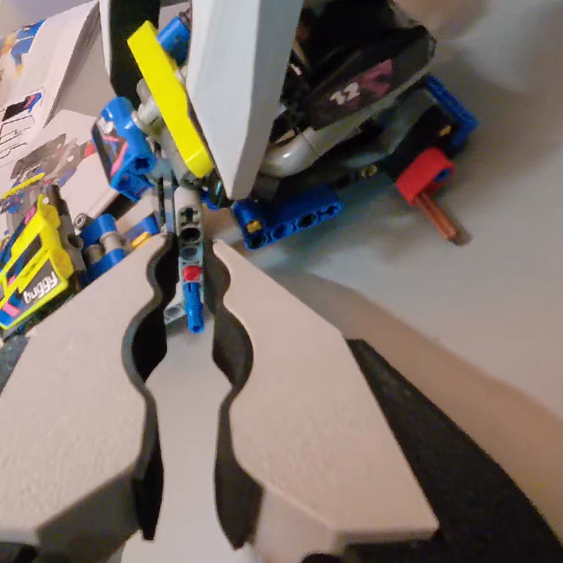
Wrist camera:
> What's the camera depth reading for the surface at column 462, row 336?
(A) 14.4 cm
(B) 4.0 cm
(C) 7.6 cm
A
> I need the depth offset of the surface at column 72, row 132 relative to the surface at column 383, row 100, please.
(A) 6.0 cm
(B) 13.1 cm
B
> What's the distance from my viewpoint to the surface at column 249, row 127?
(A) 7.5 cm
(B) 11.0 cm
B
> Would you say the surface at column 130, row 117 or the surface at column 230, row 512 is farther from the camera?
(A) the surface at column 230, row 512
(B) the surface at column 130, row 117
B
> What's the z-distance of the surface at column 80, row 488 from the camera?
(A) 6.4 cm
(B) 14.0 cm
A
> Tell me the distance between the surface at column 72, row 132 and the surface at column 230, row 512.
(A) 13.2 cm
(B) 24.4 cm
B
